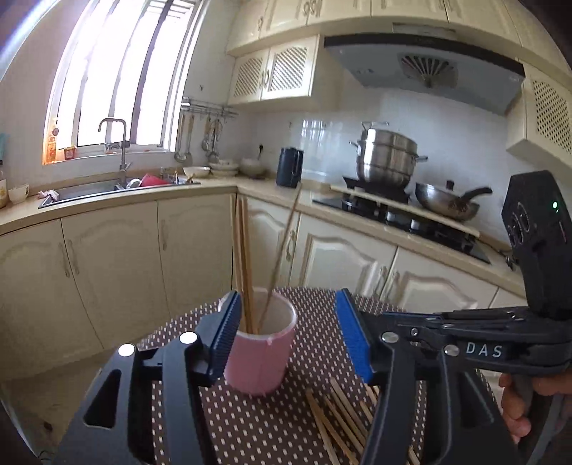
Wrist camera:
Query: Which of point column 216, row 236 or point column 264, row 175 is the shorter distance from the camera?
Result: point column 216, row 236
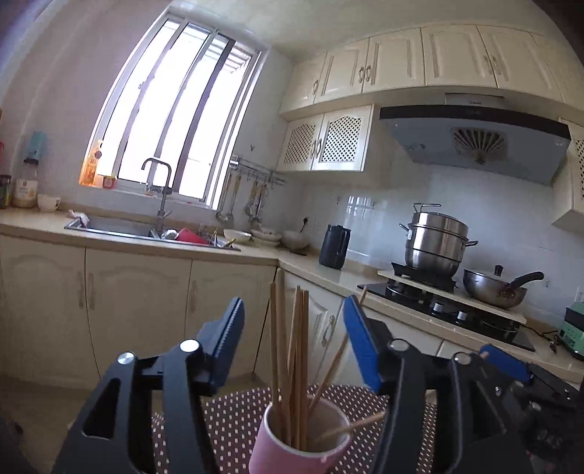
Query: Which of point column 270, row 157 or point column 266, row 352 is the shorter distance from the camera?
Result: point column 266, row 352
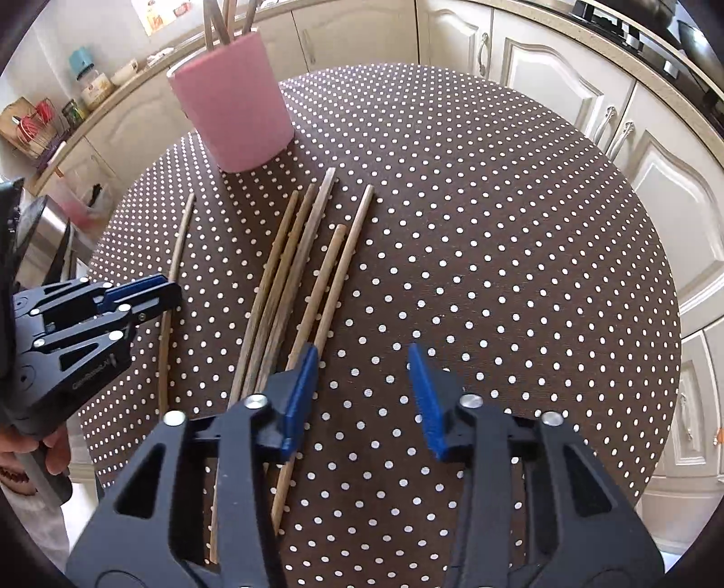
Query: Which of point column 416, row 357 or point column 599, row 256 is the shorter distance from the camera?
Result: point column 416, row 357
